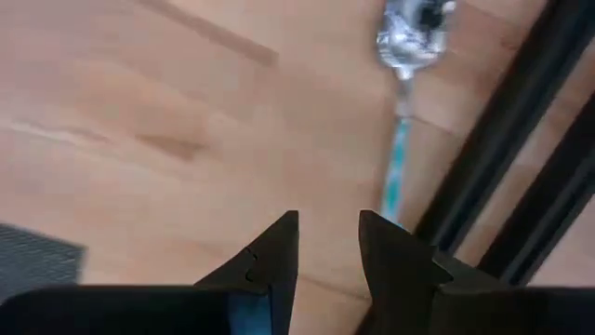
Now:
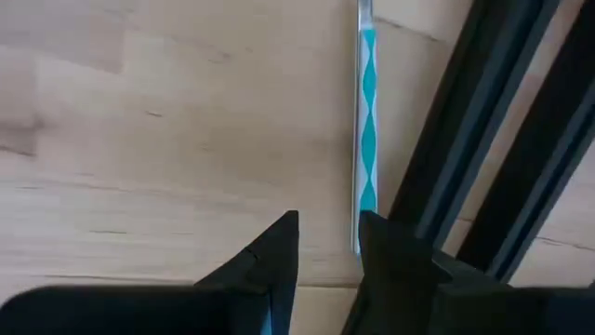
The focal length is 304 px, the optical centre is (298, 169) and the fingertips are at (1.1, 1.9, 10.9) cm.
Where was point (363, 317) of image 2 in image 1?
[374, 320]
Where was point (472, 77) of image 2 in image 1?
[472, 163]
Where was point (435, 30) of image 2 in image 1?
[451, 128]
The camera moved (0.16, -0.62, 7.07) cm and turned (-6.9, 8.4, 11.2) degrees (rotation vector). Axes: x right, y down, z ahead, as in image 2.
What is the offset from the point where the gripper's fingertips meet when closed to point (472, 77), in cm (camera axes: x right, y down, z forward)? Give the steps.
Same point in image 1: (472, 163)
Lens distortion: small
With the camera's turn undone = (472, 163) rotated by (6.9, -8.4, -11.2) degrees = (412, 100)
Shift in x = 412 - 472 = -60 px
Pixels from centre = 412 - 298 = 114 px
Depth = (focal length × move right - pixels from centre × move ahead) / shift = (304 × 0.16 - 114 × 7.07) / (-60) = (48.64 - 805.98) / (-60) = -757.34 / (-60) = 12.6 cm
Right of the camera = (x - centre x) × depth / focal length = (472 - 298) × 12.6 / 304 = 7.2 cm
Down from the camera = (y - centre y) × depth / focal length = (77 - 169) × 12.6 / 304 = -3.8 cm
From the fingertips = (right, down, depth) - fingertips = (7.2, -3.8, 12.6) - (1.1, 1.9, 10.9) = (6.1, -5.7, 1.7) cm
Between the fingers? no
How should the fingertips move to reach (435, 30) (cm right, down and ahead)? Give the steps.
Same point in image 1: (451, 128)
Lens distortion: small
With the camera's turn undone = (451, 128) rotated by (6.9, -8.4, -11.2) degrees = (389, 69)
Shift in x = 389 - 435 = -46 px
Pixels from centre = 389 - 298 = 91 px
Depth = (focal length × move right - pixels from centre × move ahead) / shift = (304 × 0.16 - 91 × 7.07) / (-46) = (48.64 - 643.37) / (-46) = -594.73 / (-46) = 12.9 cm
Right of the camera = (x - centre x) × depth / focal length = (435 - 298) × 12.9 / 304 = 5.8 cm
Down from the camera = (y - centre y) × depth / focal length = (30 - 169) × 12.9 / 304 = -5.9 cm
From the fingertips = (right, down, depth) - fingertips = (5.8, -5.9, 12.9) - (1.1, 1.9, 10.9) = (4.7, -7.8, 2.0) cm
Between the fingers? no
